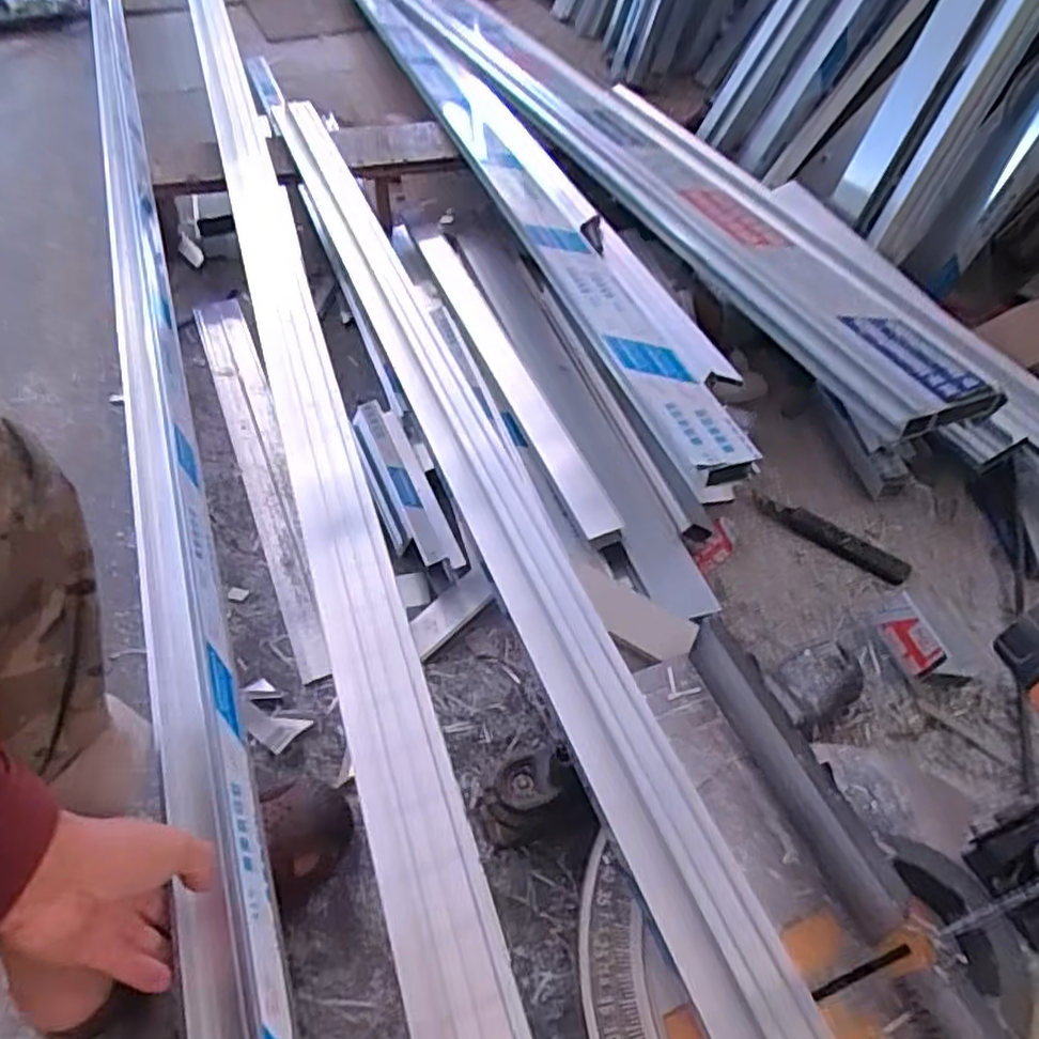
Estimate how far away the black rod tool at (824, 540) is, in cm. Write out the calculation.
Edges: (754, 496), (908, 579)
Physical span across the view: about 20.1 cm
Apparent span = sqrt((908 - 754)^2 + (579 - 496)^2) = 175 px
Focal length: about 750 px
Distance from the camera = focal length * physical span / apparent span = 750 * 20.1 / 175 = 86.1 cm
